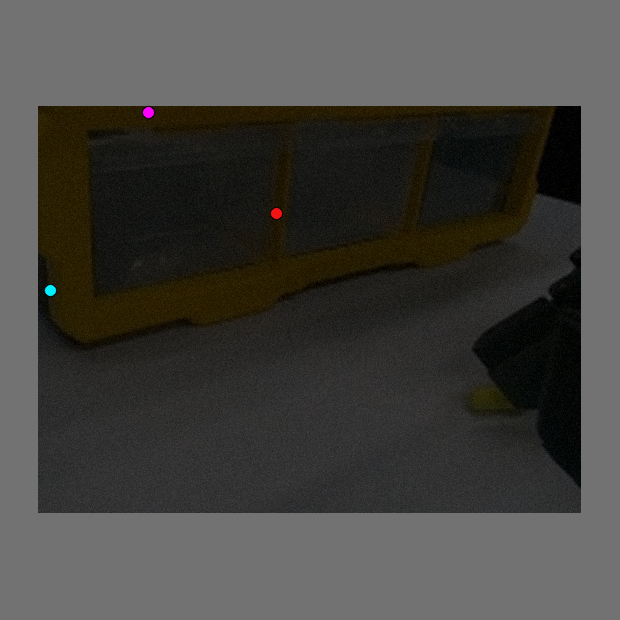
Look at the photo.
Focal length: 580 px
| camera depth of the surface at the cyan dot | 24.7 cm. |
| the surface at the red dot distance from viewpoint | 32.5 cm. |
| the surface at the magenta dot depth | 24.1 cm. |
